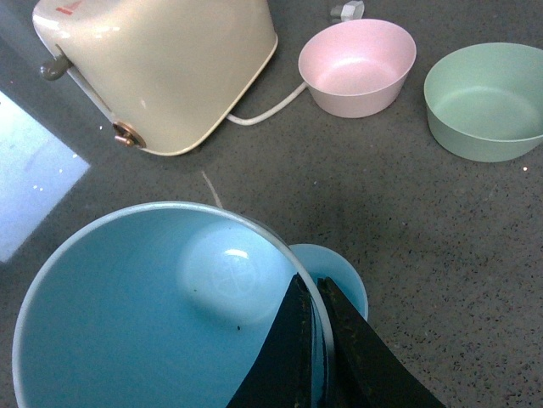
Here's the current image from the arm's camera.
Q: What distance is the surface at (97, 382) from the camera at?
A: approx. 3.9 inches
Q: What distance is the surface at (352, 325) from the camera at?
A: approx. 3.0 inches
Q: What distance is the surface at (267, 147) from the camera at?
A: approx. 14.4 inches
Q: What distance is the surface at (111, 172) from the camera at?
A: approx. 16.0 inches
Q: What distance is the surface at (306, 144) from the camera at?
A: approx. 14.1 inches
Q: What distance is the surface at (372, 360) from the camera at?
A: approx. 2.6 inches
